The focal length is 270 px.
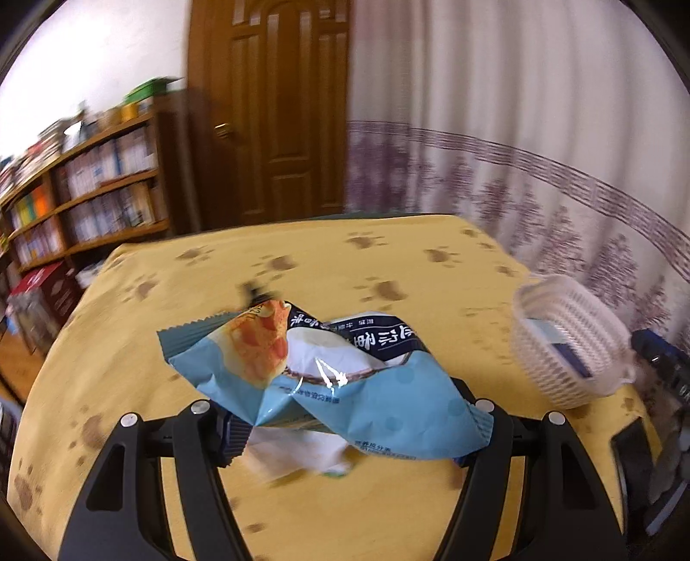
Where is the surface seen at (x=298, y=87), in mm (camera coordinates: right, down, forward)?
(-209, -929, 986)

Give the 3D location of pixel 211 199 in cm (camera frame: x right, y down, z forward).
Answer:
(-68.3, -44.4, 120.8)

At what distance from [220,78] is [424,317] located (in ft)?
4.370

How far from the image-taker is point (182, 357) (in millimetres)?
66

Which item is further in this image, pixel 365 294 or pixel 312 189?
pixel 312 189

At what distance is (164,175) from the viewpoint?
89.9 centimetres

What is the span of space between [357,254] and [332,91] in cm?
106.5

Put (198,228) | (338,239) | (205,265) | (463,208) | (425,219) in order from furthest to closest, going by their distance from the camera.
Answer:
(198,228) → (463,208) → (425,219) → (338,239) → (205,265)

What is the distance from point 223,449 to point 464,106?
0.803 m

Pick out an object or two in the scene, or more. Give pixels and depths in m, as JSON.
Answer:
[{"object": "white basket", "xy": [565, 302], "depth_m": 0.268}, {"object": "crumpled light-blue snack bag", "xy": [345, 380], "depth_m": 0.068}]

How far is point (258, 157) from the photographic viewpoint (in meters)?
1.147

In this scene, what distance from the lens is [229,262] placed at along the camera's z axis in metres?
0.400

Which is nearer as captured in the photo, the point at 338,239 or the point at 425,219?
the point at 338,239

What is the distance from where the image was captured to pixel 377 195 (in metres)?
0.990

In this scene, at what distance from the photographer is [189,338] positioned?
0.073 m

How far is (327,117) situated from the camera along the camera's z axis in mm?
1102

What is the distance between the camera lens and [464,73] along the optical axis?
0.477m

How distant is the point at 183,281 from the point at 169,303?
0.052 m
